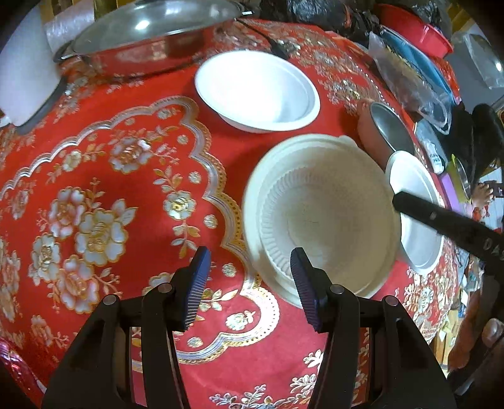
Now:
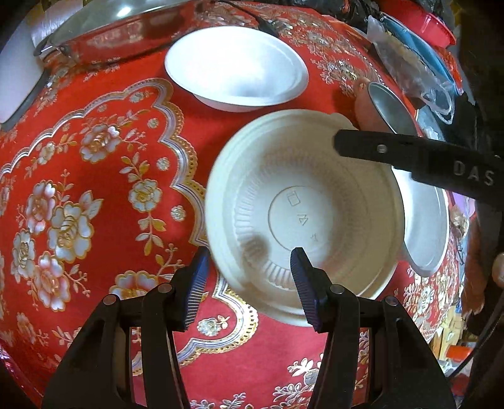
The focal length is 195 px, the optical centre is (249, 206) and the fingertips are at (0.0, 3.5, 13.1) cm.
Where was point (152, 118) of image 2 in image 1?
[181, 135]
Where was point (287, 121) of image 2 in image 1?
[305, 145]
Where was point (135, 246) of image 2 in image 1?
[170, 250]
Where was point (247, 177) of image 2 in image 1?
[272, 191]
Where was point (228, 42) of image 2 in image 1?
[248, 68]
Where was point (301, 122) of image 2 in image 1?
[315, 145]
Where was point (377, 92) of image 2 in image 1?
[378, 112]
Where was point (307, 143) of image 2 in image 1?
[319, 163]
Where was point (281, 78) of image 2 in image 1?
[296, 103]
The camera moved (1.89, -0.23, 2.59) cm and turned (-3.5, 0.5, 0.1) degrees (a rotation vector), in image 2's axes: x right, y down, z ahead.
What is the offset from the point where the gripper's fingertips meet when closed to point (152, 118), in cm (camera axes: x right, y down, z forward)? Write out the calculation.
Match in image 1: (181, 135)
Lens distortion: too large to triangulate
Depth ~ 15.2 cm
Right of the camera ~ -9.1 cm
Down from the camera ~ -8.2 cm
Offset = (right, down, depth) - fingertips = (-9.1, -8.2, 15.2) - (0.0, 3.5, 13.1) = (-9.1, -11.7, 2.1) cm
Between the fingers? no
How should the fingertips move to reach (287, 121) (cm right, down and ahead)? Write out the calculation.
Match in image 1: (305, 145)
Lens distortion: too large to triangulate
Depth ~ 12.5 cm
Right of the camera ~ 2.6 cm
Down from the camera ~ -5.9 cm
Offset = (right, down, depth) - fingertips = (2.6, -5.9, 12.5) - (0.0, 3.5, 13.1) = (2.6, -9.4, -0.6) cm
Between the fingers? no
